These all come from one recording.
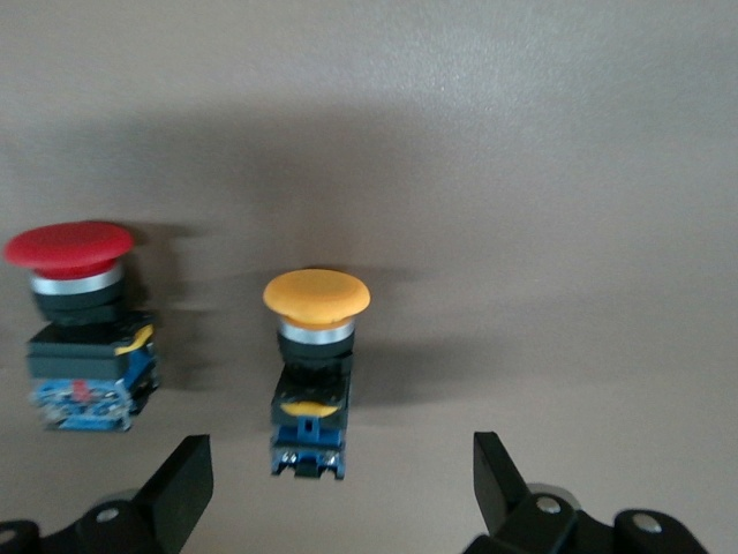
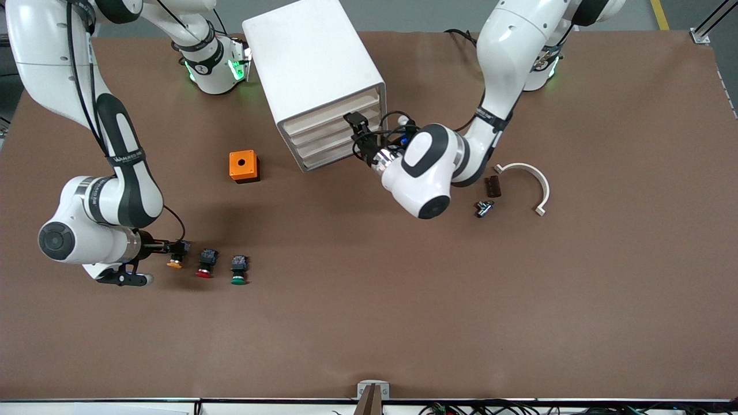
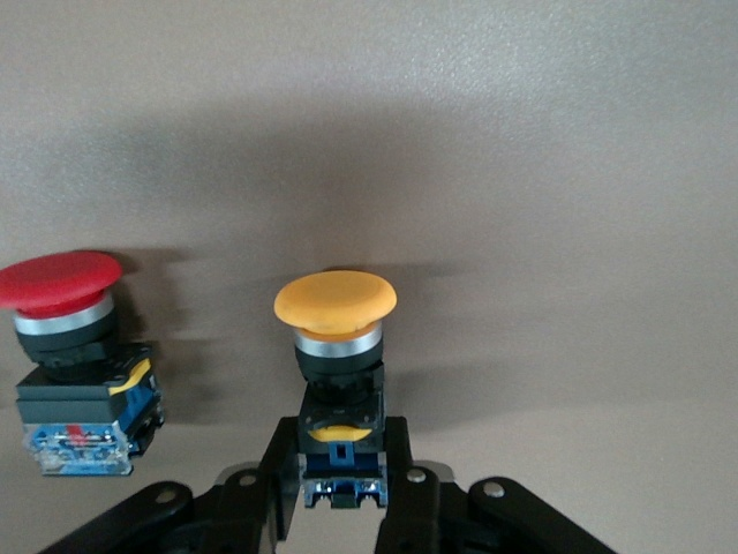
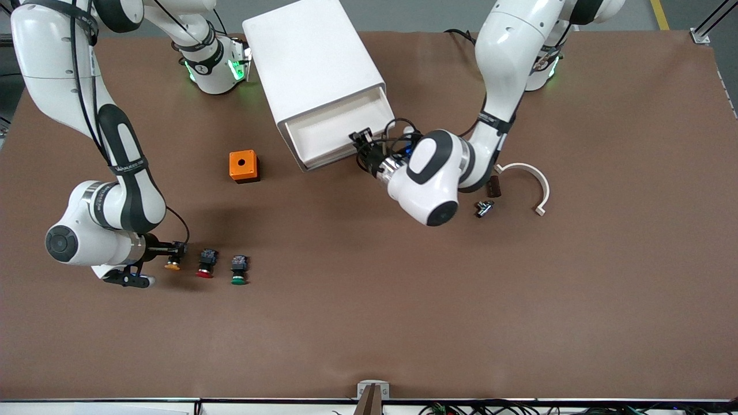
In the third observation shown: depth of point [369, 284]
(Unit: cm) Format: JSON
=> {"answer_cm": 15}
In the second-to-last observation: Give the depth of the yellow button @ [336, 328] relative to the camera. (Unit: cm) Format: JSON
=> {"answer_cm": 14}
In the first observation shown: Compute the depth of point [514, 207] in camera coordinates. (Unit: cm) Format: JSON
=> {"answer_cm": 18}
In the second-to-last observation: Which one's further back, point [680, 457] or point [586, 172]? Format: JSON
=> {"answer": "point [680, 457]"}
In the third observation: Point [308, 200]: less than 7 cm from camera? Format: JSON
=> {"answer": false}
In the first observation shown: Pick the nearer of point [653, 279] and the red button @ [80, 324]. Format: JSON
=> {"answer": "red button @ [80, 324]"}
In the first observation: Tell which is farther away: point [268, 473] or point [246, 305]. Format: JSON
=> {"answer": "point [268, 473]"}
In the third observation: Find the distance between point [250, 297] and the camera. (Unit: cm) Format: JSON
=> {"answer_cm": 17}
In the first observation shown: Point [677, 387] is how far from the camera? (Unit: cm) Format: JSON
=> {"answer_cm": 21}
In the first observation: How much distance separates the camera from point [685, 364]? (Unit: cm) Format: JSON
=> {"answer_cm": 20}
